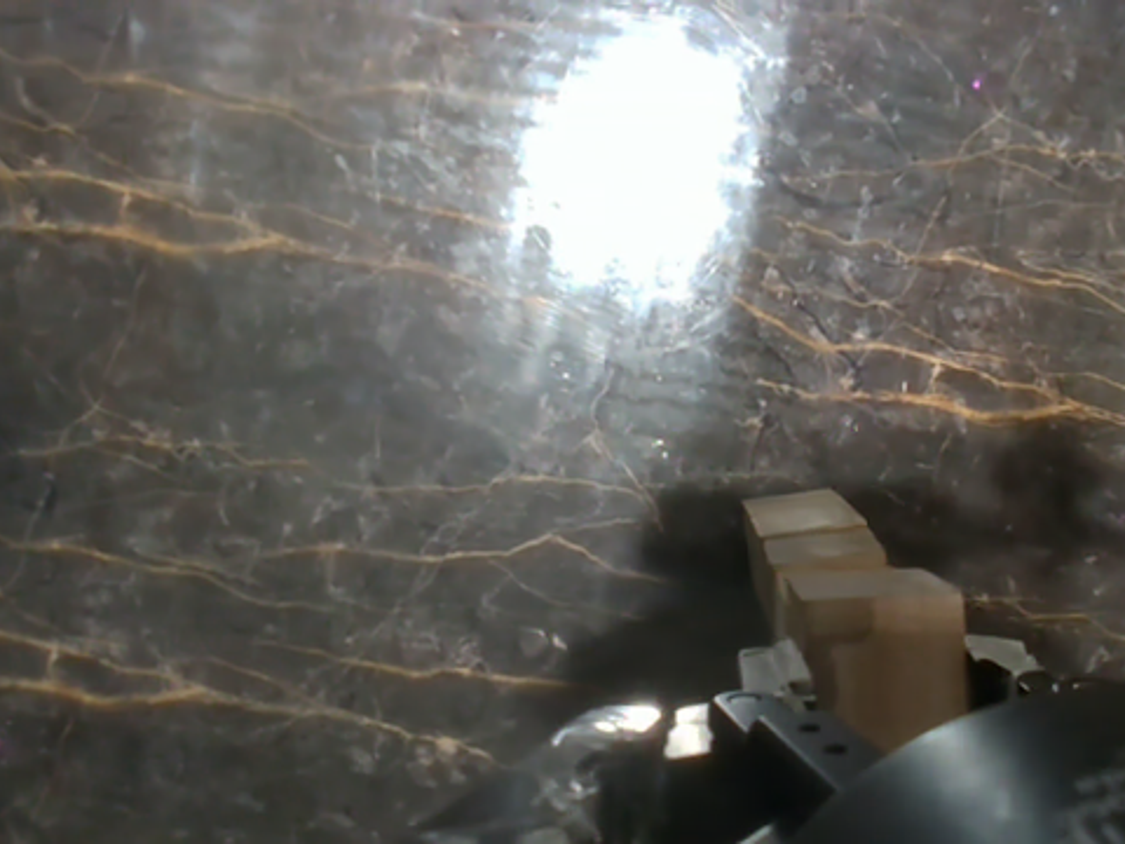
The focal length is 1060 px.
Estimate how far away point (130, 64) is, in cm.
32.2
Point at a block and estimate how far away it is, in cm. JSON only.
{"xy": [875, 620], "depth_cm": 19.4}
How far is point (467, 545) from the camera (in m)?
0.341
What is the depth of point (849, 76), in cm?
33.2
